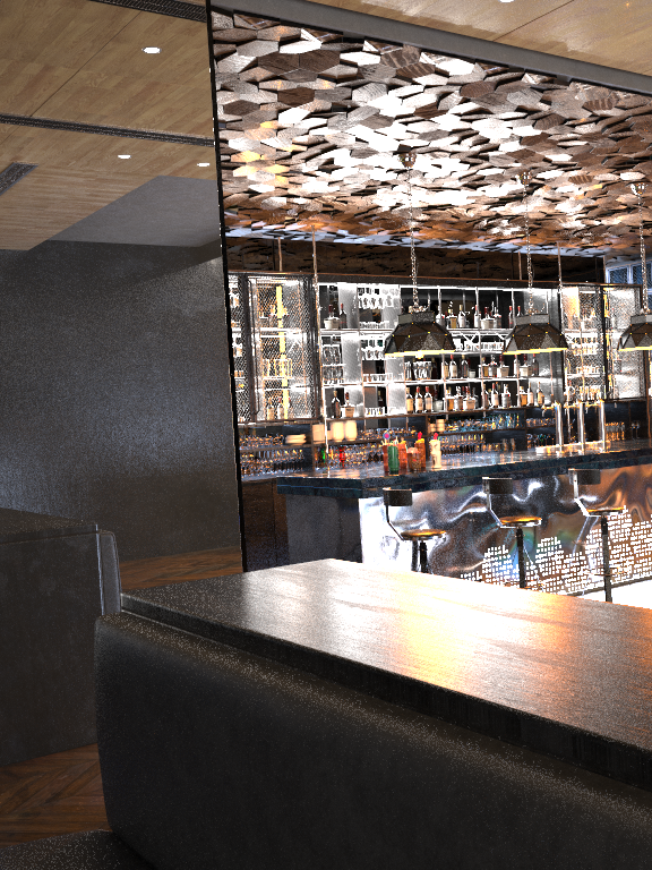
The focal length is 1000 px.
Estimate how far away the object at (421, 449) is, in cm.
777.8
